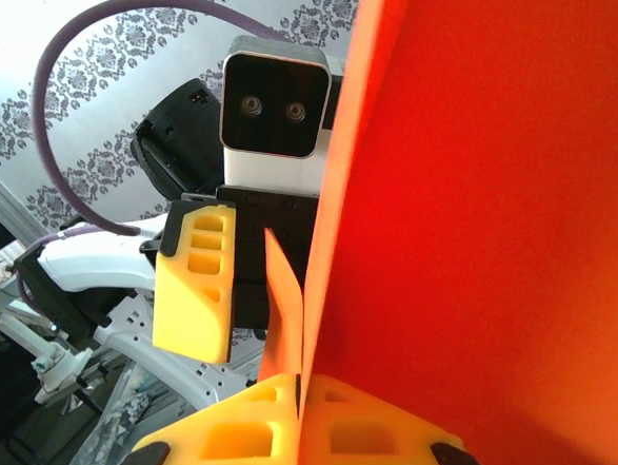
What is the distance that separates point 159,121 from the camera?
242 mm

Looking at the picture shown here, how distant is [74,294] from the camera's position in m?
0.442

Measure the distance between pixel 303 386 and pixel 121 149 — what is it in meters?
0.527

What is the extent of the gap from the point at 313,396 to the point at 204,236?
9.0cm

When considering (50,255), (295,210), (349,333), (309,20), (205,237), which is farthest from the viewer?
(309,20)

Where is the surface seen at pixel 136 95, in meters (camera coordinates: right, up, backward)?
(-0.214, 0.169, -0.508)

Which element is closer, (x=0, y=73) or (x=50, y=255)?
(x=50, y=255)

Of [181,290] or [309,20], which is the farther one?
[309,20]

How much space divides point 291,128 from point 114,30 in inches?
16.41

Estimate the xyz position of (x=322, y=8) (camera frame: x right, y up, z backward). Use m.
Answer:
(0.017, 0.291, -0.543)

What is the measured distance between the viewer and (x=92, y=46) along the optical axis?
48.2 centimetres

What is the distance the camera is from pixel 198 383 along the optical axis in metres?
0.499

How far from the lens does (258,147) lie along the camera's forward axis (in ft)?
0.609

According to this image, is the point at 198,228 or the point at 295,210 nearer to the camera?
the point at 198,228

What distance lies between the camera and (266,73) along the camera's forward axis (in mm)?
167

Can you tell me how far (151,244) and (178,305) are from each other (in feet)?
0.724

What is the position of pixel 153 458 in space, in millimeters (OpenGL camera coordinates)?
(-23, -33, -59)

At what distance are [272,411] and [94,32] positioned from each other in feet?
1.774

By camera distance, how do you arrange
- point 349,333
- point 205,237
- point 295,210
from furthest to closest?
point 295,210, point 205,237, point 349,333

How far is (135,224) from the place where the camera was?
0.373m

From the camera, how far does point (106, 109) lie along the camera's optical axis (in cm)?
50.8

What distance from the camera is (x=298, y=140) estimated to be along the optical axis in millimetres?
185

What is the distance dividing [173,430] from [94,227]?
0.399 metres
